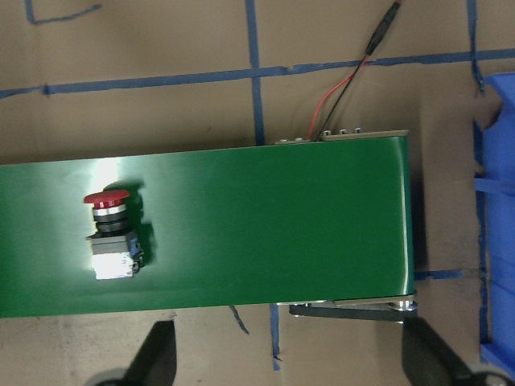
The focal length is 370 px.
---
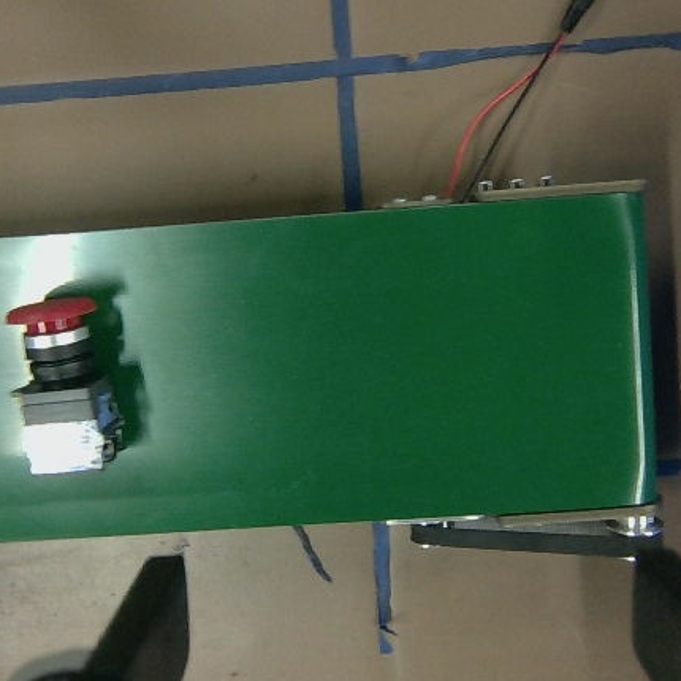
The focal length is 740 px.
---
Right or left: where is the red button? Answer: Left.
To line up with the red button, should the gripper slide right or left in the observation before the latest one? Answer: Left.
